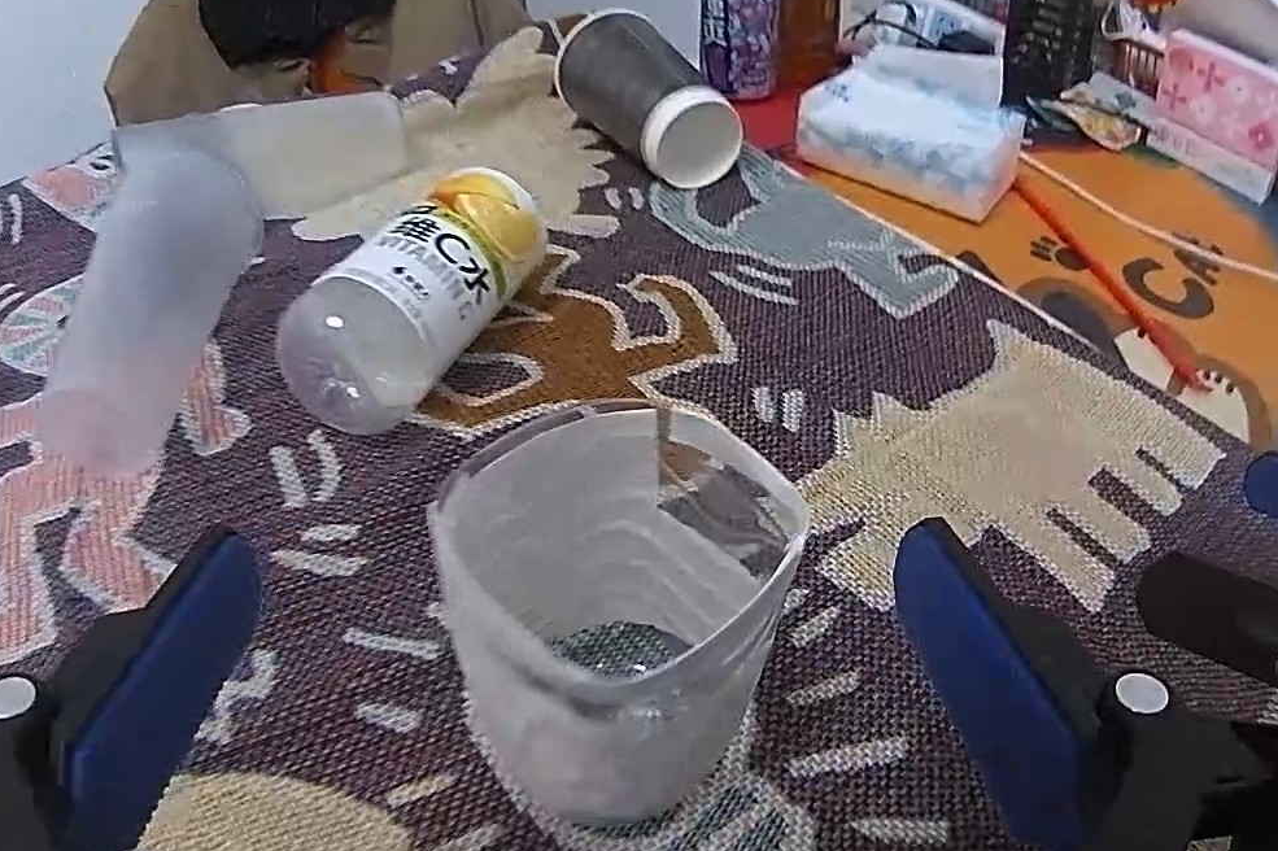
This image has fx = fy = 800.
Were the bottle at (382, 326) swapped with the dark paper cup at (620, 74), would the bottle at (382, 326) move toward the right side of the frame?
yes

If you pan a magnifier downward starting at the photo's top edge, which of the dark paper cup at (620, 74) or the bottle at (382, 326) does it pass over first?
the dark paper cup

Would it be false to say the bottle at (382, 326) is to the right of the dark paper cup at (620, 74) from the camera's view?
yes

